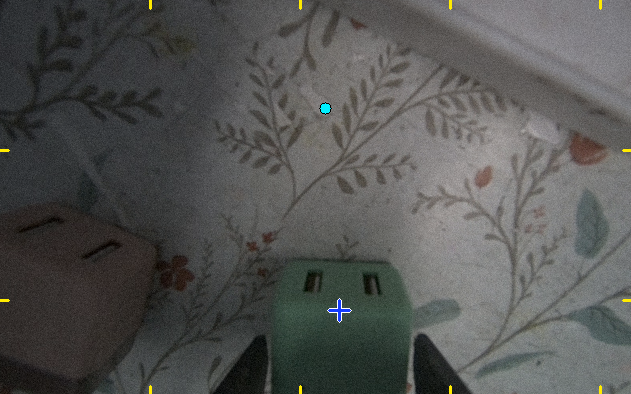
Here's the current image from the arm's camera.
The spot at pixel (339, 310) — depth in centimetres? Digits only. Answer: 7.2
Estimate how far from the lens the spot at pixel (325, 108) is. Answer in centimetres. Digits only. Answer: 8.1
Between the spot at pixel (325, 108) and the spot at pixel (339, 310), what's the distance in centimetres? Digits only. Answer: 5.4
